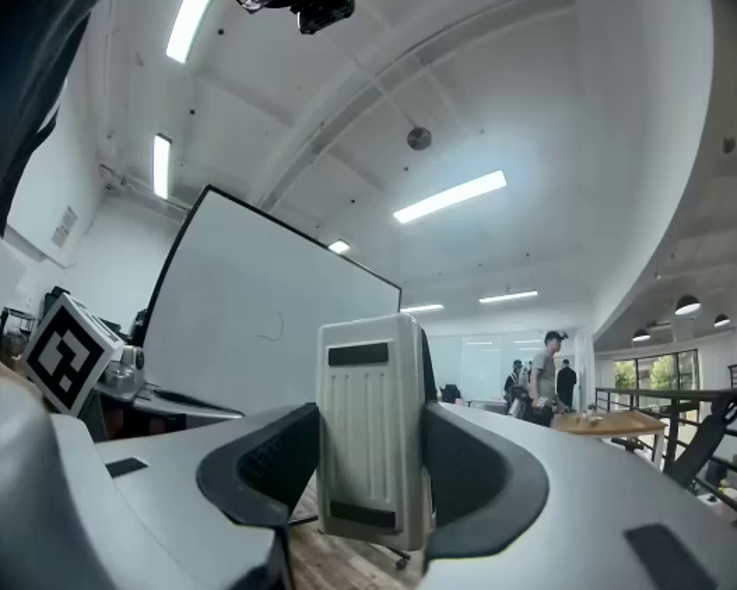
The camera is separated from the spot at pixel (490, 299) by 399.0 cm.
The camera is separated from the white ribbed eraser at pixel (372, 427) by 8.7 cm.
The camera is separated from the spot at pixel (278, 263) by 88.4 cm.
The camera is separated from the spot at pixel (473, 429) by 6.3 cm.
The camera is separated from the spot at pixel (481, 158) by 199.2 cm.
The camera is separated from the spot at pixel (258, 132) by 192.7 cm.
